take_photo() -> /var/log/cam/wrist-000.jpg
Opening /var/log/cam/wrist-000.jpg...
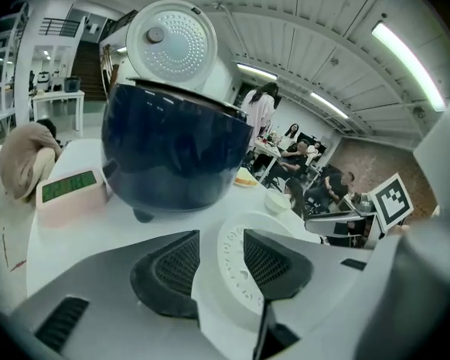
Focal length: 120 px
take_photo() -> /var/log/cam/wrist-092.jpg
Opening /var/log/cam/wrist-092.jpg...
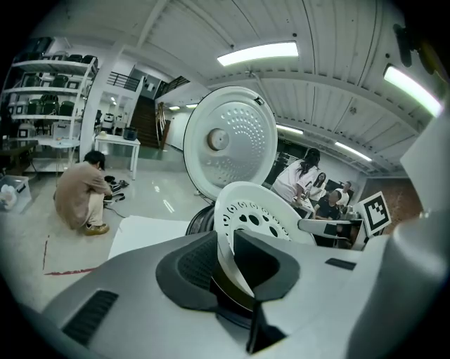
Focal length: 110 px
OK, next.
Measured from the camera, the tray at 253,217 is 0.6 ft away.
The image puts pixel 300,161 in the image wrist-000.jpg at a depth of 6.7 ft.
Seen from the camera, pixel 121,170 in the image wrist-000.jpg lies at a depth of 0.4 ft.
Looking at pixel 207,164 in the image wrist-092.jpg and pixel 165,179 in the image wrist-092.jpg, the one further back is pixel 165,179 in the image wrist-092.jpg.
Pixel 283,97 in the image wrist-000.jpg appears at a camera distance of 11.9 ft.
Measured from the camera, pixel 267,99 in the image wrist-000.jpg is 3.7 ft away.
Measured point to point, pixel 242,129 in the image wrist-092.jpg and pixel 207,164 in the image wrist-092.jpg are 0.4 ft apart.
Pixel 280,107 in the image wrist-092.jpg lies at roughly 8.3 ft from the camera.
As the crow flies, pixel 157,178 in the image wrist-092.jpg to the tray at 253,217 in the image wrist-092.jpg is 8.6 ft.
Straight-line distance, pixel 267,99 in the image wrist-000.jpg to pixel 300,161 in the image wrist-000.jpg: 4.8 ft.
